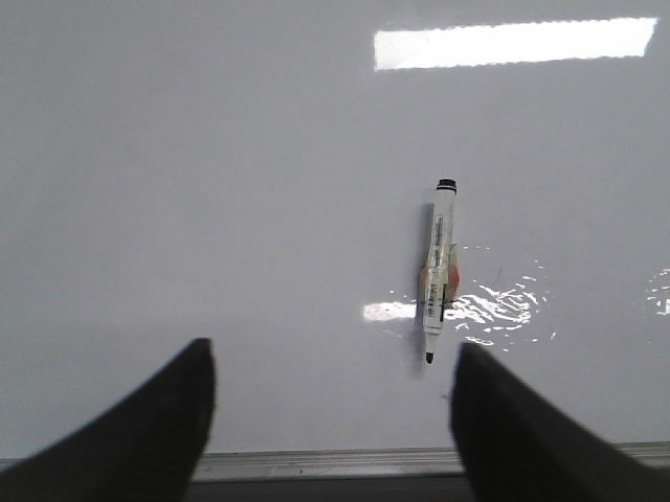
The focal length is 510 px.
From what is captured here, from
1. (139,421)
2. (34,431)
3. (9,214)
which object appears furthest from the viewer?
(9,214)

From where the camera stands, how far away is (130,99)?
1.384ft

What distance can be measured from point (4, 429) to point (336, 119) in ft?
1.119

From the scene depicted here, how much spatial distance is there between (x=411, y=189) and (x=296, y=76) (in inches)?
5.25

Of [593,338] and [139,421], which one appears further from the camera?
[593,338]

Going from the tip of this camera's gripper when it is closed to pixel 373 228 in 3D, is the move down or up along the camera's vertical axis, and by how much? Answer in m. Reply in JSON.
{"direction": "up", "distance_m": 0.034}

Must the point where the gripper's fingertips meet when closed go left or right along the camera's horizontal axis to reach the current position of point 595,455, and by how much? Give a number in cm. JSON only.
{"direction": "right", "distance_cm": 3.7}

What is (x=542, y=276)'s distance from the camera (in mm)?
406

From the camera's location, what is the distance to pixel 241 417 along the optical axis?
383 mm

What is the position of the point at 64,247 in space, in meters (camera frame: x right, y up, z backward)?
(-0.209, -0.013, -0.402)

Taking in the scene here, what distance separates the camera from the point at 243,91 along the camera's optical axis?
1.393ft

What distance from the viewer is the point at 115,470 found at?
66mm

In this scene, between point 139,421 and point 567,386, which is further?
point 567,386

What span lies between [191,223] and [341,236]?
0.119m

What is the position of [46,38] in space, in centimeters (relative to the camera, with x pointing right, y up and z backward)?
(-23.7, 15.8, -42.8)

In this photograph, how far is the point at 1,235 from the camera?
0.403 metres

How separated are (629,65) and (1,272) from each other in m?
0.529

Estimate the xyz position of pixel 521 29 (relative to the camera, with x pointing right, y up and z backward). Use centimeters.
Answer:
(15.6, 16.8, -43.7)

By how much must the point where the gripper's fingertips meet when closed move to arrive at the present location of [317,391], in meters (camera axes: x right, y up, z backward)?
(-0.013, -0.088, -0.271)

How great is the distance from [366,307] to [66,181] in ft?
0.841

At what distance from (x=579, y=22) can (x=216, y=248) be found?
35.5 cm

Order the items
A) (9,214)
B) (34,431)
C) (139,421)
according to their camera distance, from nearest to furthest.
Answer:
(139,421) < (34,431) < (9,214)

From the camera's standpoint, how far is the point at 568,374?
0.394m

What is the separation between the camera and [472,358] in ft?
0.344

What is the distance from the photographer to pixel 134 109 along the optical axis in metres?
0.421

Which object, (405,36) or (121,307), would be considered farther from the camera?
(405,36)

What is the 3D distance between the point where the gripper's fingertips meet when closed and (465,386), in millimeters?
29
